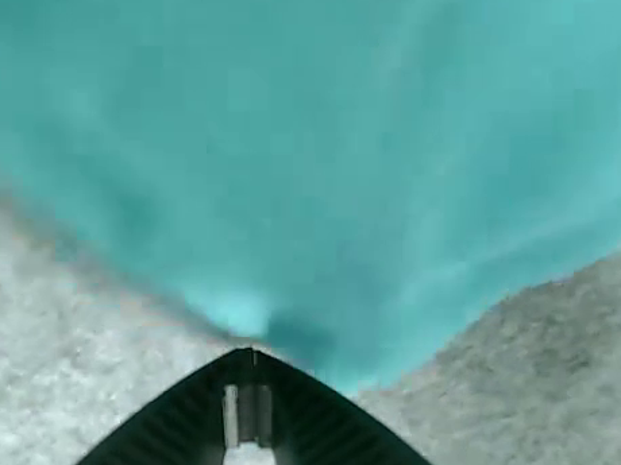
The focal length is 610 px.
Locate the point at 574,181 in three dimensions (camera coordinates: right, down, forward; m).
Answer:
(0.051, -0.010, 0.120)

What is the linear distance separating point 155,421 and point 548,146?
86 mm

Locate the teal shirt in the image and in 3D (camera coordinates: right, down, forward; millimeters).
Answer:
(346, 140), at (6, -16, 106)

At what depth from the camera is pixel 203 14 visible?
91mm

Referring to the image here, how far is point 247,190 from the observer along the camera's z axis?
0.108 m

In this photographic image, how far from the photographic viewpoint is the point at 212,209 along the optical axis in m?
0.109

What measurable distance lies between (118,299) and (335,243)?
43 mm

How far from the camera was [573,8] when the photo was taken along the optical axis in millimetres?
101

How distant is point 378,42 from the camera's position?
0.098 m

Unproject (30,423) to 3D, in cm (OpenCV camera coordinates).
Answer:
(-6.1, 4.2, 12.9)

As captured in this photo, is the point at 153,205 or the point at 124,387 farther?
the point at 124,387

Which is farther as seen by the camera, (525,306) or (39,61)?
(525,306)

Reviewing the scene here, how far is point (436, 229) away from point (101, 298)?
6.6 centimetres

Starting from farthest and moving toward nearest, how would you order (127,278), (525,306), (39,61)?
(525,306) → (127,278) → (39,61)

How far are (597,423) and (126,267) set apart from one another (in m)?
0.131

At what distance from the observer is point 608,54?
0.106 metres

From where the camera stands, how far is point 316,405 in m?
0.109

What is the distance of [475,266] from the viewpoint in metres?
0.127
